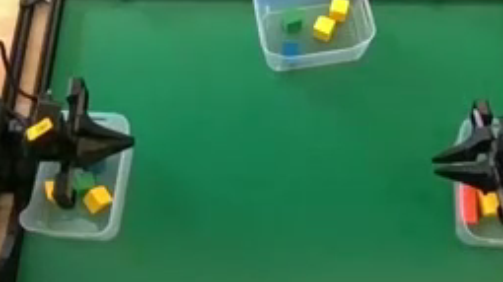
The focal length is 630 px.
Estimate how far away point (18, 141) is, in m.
0.842
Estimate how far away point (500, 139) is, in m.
0.875
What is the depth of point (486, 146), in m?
0.890
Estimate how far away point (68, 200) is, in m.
0.809
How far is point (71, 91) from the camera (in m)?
0.879
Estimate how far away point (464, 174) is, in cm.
86.9
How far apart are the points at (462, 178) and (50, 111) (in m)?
0.565
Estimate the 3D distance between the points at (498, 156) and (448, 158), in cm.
6.7
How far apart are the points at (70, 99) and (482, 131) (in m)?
0.583
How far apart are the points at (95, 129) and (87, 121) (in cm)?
1.5
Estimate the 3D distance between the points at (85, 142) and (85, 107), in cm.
9.4
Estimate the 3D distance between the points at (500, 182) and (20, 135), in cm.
65.4
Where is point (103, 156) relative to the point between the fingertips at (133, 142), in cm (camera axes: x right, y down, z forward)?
-4.1, 1.9, 0.0
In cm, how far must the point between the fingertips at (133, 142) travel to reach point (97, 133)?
5.0
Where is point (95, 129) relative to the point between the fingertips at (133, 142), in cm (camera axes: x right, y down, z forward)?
-5.0, -2.0, -1.1
